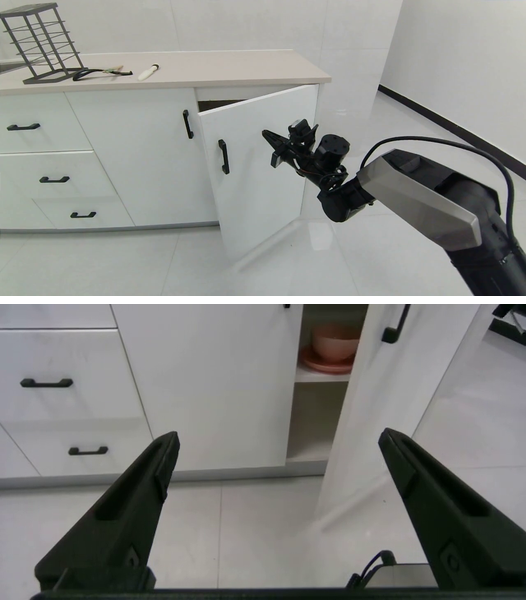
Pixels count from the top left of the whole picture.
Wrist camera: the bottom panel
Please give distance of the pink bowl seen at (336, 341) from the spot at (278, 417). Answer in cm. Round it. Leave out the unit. 24
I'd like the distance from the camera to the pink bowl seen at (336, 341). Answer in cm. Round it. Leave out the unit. 68
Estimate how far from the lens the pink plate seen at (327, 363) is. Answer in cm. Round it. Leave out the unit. 73
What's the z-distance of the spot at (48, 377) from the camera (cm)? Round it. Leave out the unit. 62
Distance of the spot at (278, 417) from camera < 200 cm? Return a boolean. true
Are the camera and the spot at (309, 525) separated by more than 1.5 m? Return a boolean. false
